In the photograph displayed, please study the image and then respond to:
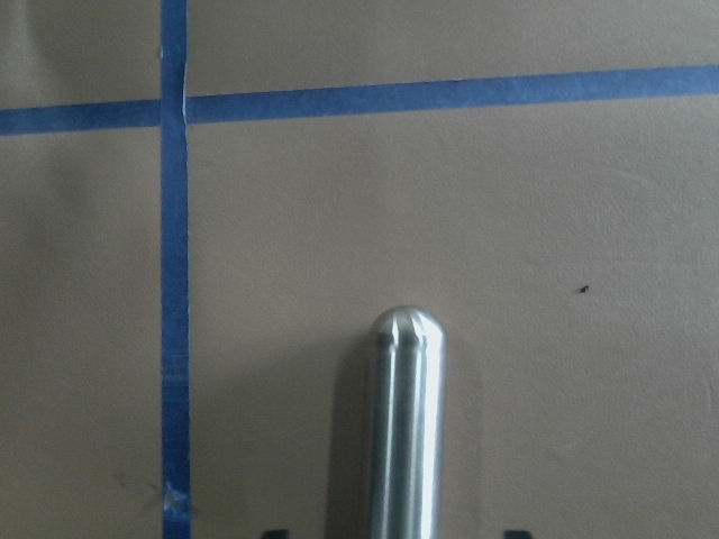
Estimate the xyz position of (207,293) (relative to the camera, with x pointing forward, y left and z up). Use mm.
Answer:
(194, 57, -8)

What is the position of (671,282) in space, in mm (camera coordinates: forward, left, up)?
(182, -108, -3)

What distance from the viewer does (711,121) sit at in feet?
0.591

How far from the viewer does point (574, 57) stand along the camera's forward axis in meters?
0.184

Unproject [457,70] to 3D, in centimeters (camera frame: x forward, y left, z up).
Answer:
(18.7, -3.5, 7.2)

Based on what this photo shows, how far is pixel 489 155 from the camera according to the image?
0.186m

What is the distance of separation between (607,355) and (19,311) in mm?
218

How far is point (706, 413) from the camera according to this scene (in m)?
0.181

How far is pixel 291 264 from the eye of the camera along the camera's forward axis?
191 millimetres

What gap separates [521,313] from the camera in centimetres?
18.5

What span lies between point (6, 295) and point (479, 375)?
0.181m

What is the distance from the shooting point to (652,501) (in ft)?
0.597

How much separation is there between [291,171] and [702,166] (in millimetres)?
144

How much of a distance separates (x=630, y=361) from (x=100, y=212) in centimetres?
20.0

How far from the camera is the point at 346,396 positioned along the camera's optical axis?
190 millimetres

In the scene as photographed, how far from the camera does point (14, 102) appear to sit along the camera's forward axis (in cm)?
20.1

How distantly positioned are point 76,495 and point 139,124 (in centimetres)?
14.3

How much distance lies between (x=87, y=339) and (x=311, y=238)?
0.308 feet
